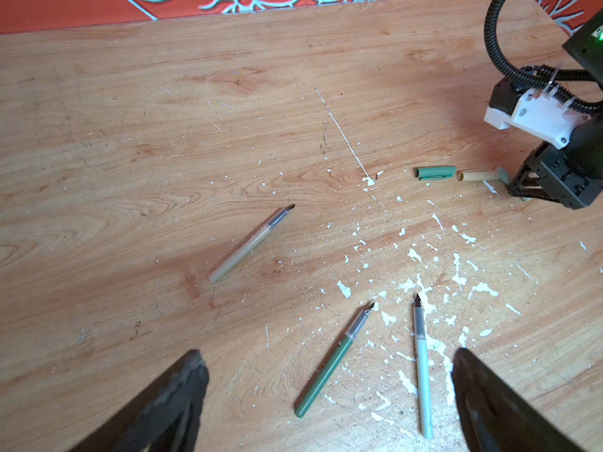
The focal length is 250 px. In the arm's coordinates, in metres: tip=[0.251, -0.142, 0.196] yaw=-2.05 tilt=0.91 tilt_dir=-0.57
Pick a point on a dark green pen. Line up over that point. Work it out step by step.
Dark green pen: at (361, 319)
Where the gripper would land: (303, 351)
Offset right in the image ~ 0.059 m
Offset up in the image ~ 0.028 m
Image right, in the arm's axes = (cos(yaw), sin(yaw)) = (cos(-2.05), sin(-2.05)) = (-0.461, -0.887)
Image up, in the arm's axes = (-sin(yaw), cos(yaw)) = (0.887, -0.461)
Move = offset right * image right + offset up * image up = 0.059 * (-0.461, -0.887) + 0.028 * (0.887, -0.461) = (-0.002, -0.065) m
Goal = tip + move = (0.251, -0.142) + (-0.002, -0.065) = (0.249, -0.207) m
Distance to move = sqrt((-0.002)**2 + (-0.065)**2) = 0.065 m
Lined up to begin with (within 0.02 m)? 0.065 >= 0.02, so no
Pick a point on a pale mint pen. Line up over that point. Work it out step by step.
Pale mint pen: at (421, 344)
Where the gripper would land: (303, 351)
Offset right in the image ~ 0.121 m
Offset up in the image ~ 0.005 m
Image right, in the arm's axes = (cos(yaw), sin(yaw)) = (cos(-2.05), sin(-2.05)) = (-0.461, -0.887)
Image up, in the arm's axes = (-sin(yaw), cos(yaw)) = (0.887, -0.461)
Move = offset right * image right + offset up * image up = 0.121 * (-0.461, -0.887) + 0.005 * (0.887, -0.461) = (-0.051, -0.110) m
Goal = tip + move = (0.251, -0.142) + (-0.051, -0.110) = (0.200, -0.252) m
Distance to move = sqrt((-0.051)**2 + (-0.110)**2) = 0.121 m
Lined up to begin with (within 0.02 m)? 0.121 >= 0.02, so no
